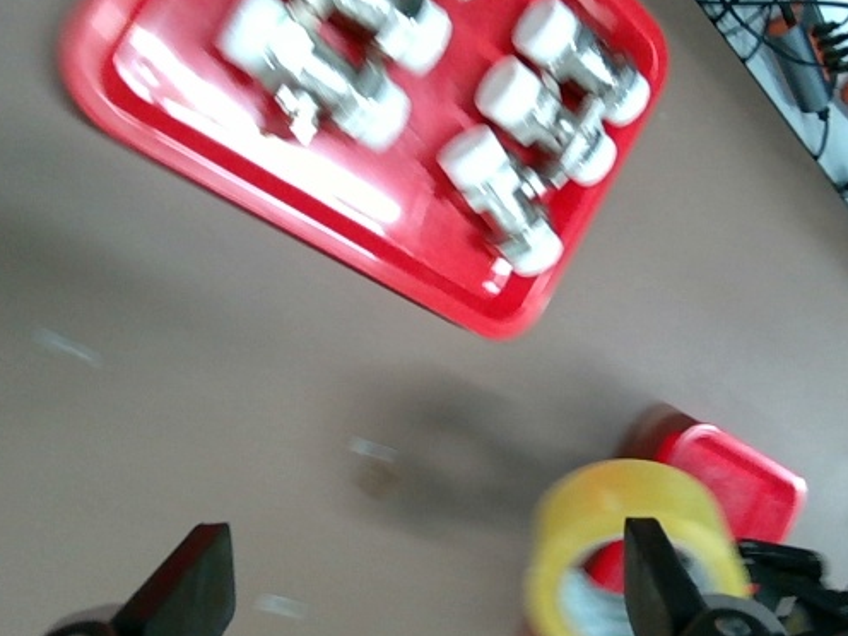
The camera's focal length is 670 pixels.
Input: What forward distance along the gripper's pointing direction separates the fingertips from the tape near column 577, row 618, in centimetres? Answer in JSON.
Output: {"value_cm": 19.4}
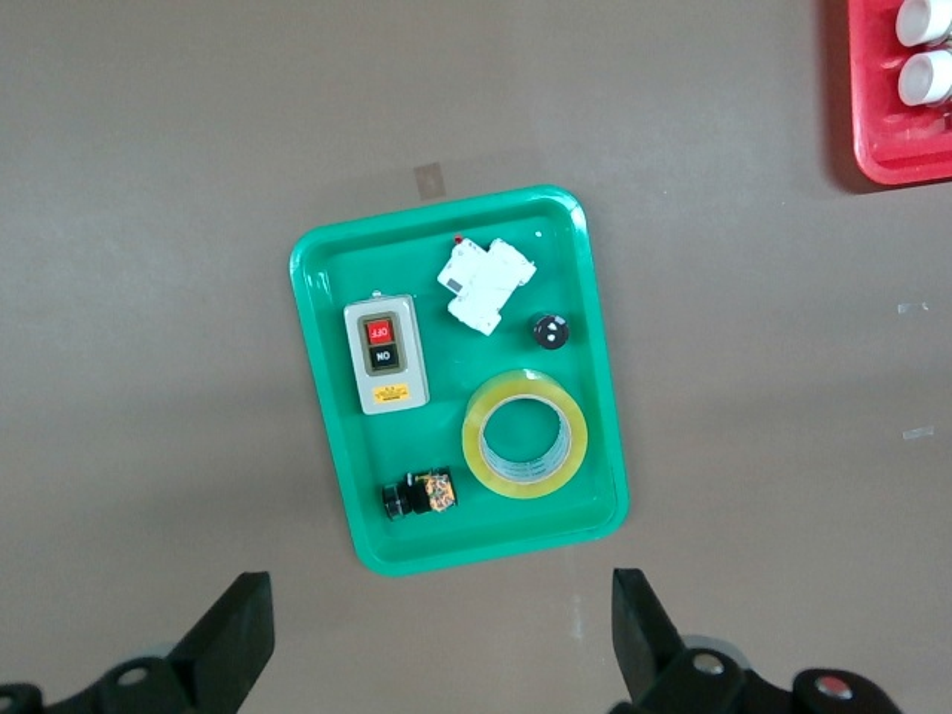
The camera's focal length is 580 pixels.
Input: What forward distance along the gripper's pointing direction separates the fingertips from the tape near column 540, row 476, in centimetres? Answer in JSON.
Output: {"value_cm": 35.3}
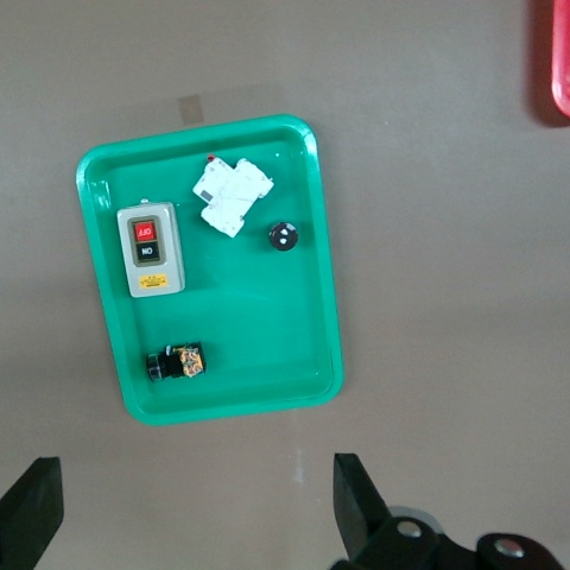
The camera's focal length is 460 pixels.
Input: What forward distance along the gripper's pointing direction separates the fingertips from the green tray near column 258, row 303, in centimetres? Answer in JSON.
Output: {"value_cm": 38.8}
